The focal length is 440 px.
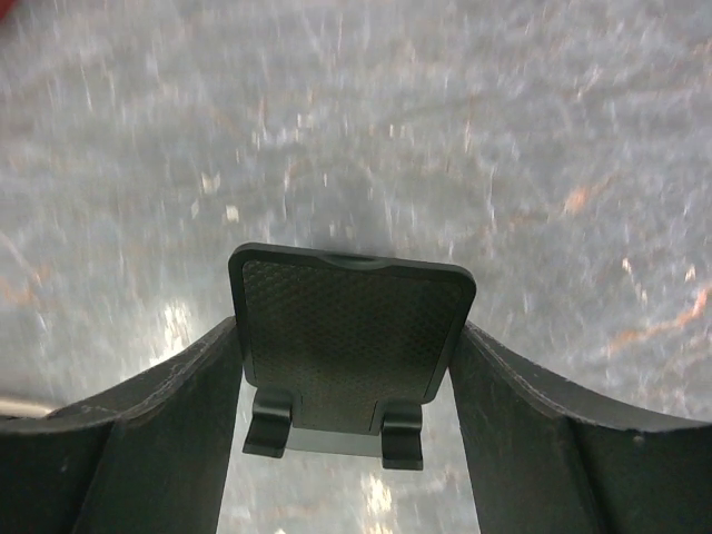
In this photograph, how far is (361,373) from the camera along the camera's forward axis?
0.486 feet

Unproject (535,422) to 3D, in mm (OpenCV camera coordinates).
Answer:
(33, 28, 80)

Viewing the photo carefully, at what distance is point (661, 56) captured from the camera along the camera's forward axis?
1.013 ft

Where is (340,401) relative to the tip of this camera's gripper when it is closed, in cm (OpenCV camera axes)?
(-0.3, 2.8, 0.9)

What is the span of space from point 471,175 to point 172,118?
197mm

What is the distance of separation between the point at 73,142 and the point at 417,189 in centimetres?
21.9

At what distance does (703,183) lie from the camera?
30.6 cm

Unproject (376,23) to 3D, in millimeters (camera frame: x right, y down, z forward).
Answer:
(15, -164, 291)

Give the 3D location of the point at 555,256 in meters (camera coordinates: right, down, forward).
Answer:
(0.136, -0.008, 0.292)

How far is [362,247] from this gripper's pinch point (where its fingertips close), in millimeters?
137

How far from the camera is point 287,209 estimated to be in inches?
10.96

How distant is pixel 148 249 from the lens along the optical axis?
0.27m

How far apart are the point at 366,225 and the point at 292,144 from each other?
7.1 centimetres

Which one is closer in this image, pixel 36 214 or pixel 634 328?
pixel 36 214

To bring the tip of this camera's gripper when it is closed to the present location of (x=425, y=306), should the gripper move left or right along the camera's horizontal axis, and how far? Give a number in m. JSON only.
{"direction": "right", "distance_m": 0.023}

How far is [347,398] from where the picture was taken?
0.516 feet

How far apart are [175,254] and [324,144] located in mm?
118

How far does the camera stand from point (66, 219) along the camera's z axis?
0.873ft

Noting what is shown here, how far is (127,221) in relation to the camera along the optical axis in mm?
269

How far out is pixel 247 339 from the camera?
0.14m

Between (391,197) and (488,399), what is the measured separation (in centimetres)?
19.5

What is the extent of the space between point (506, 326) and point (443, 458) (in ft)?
0.31

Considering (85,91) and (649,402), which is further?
(649,402)

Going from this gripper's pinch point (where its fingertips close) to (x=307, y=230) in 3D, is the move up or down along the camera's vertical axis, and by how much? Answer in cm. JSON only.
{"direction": "up", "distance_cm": 4.4}

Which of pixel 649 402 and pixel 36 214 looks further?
pixel 649 402
